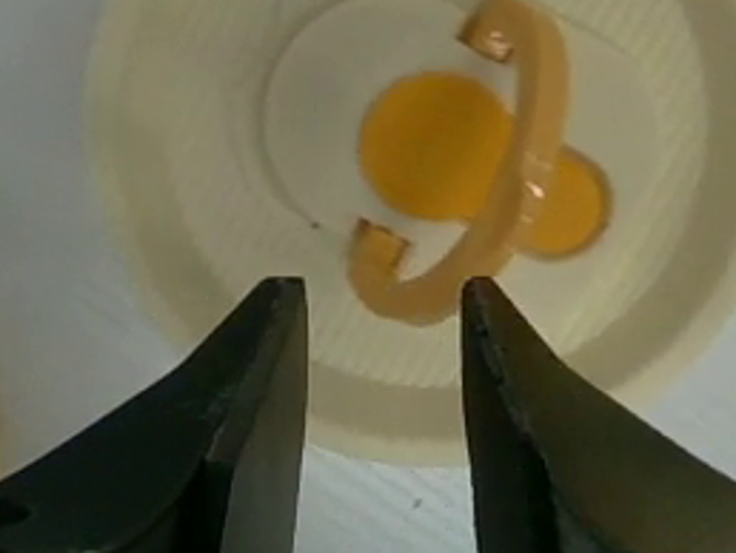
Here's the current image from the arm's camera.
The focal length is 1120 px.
| the orange handle at pixel (540, 126) ↔ the spot at (186, 52) distance | 58 millimetres |
| the spot at (135, 109) → the spot at (4, 329) length | 101 millimetres |
| the orange handle at pixel (540, 126) distance from lens | 174 millimetres |
